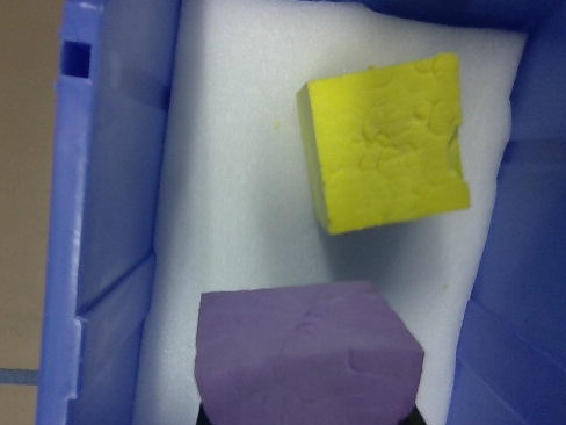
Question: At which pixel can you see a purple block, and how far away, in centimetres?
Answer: <307, 376>, 13.4 centimeters

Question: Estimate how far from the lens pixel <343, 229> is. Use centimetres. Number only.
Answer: 21.9

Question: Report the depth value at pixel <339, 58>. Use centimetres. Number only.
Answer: 26.6

